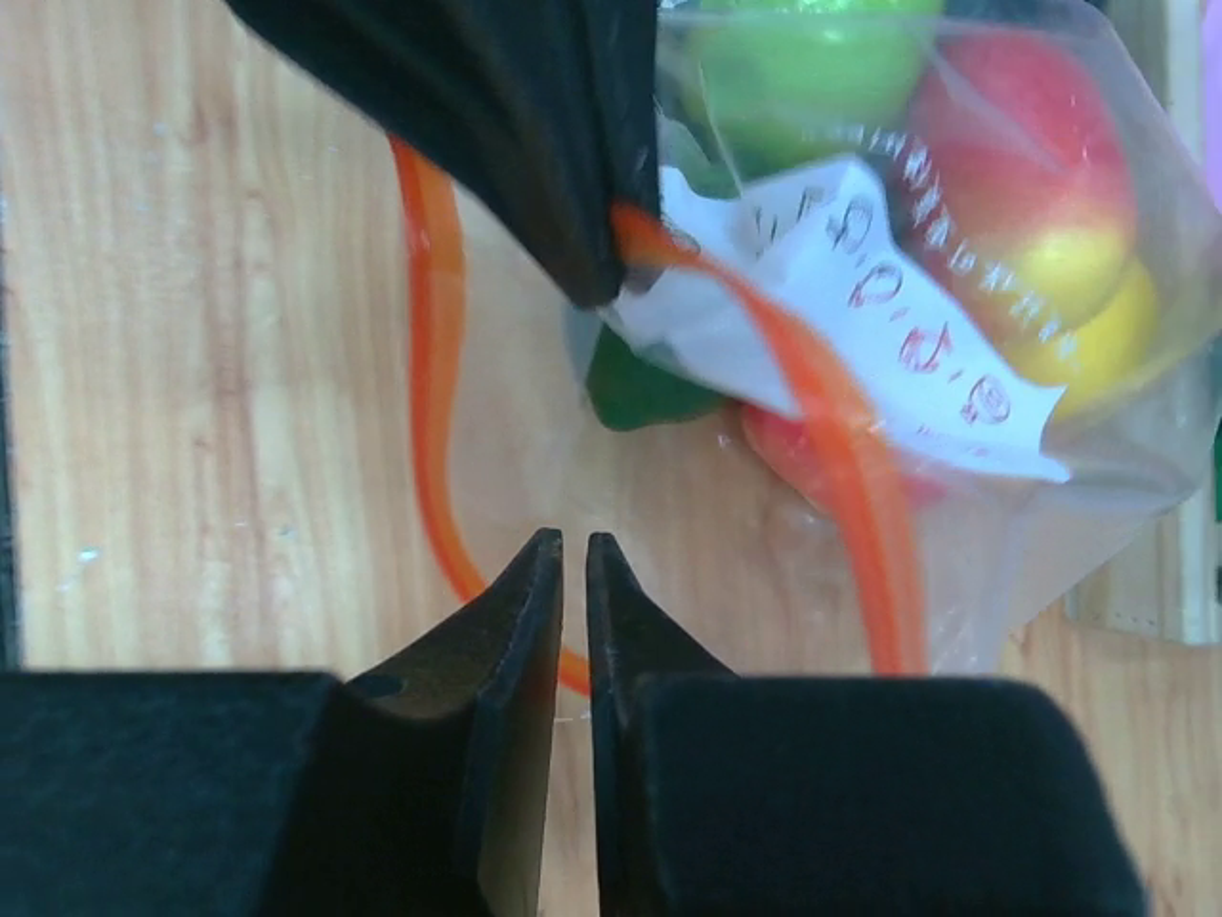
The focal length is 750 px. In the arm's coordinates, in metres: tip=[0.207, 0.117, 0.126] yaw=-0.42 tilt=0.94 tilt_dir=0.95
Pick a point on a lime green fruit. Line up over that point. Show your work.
Lime green fruit: pixel (787, 85)
Spot straight below the gripper: (498, 525)
Offset right in the picture ~ 0.061 m
Offset up in the picture ~ 0.118 m
Picture right, in the arm's axes = (cos(yaw), sin(yaw)) = (cos(-0.42), sin(-0.42)) = (0.913, -0.408)
Picture up, in the arm's axes = (-sin(yaw), cos(yaw)) = (0.408, 0.913)
Move = offset right * picture right + offset up * picture up = 0.061 * (0.913, -0.408) + 0.118 * (0.408, 0.913) = (0.104, 0.083) m
New position = tip + move = (0.207, 0.117) + (0.104, 0.083) = (0.311, 0.200) m
Distance to move = sqrt(0.104**2 + 0.083**2) = 0.133 m
Lined up before the move (within 0.02 m)? 0.133 >= 0.02, so no
